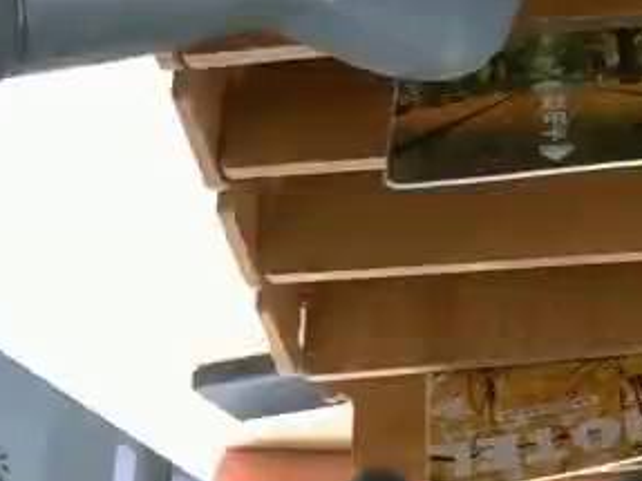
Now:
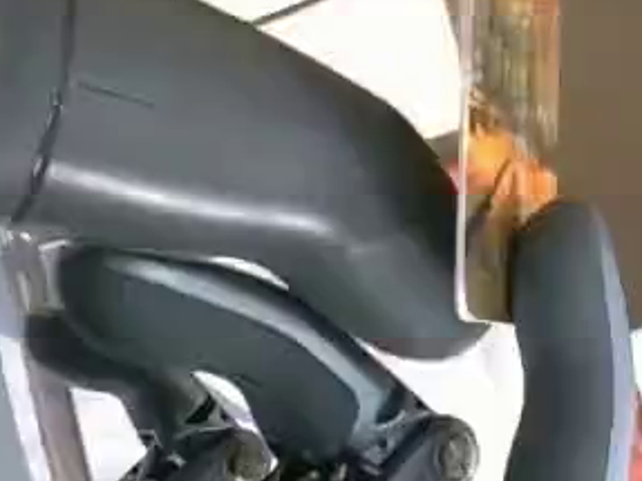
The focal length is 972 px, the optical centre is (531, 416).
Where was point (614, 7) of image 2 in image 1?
out of view
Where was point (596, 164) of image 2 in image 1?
out of view
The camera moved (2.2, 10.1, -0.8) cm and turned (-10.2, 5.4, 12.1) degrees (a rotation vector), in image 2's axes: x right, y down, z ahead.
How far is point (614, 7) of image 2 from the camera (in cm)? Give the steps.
In image 1: out of view, so can't triangulate
Depth by eye ≈ 37.8 cm
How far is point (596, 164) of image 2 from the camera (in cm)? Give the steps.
In image 1: out of view, so can't triangulate
Depth by eye ≈ 35.0 cm
